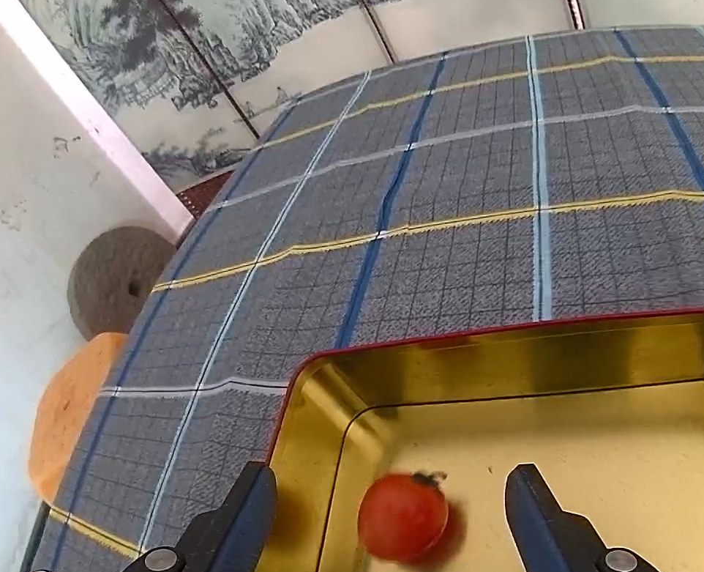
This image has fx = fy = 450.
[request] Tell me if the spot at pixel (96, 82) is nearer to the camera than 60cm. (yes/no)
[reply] no
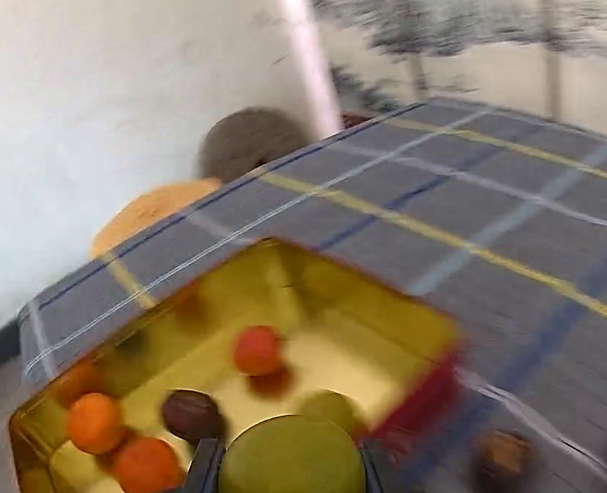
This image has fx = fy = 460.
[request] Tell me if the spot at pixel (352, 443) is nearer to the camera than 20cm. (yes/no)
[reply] yes
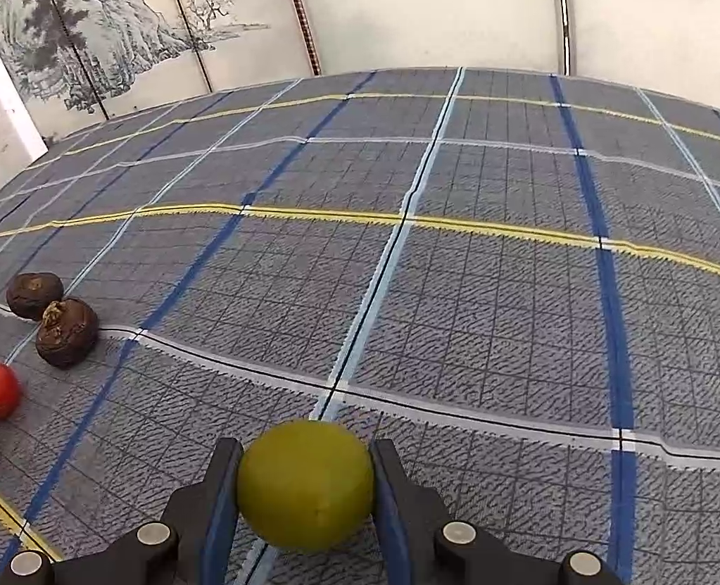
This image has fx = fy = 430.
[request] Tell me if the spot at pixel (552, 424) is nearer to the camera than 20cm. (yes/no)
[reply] yes
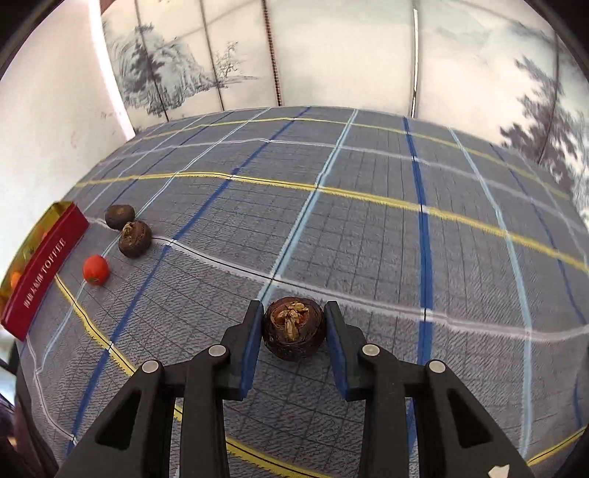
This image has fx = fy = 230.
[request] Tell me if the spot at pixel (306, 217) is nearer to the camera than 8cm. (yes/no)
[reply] no
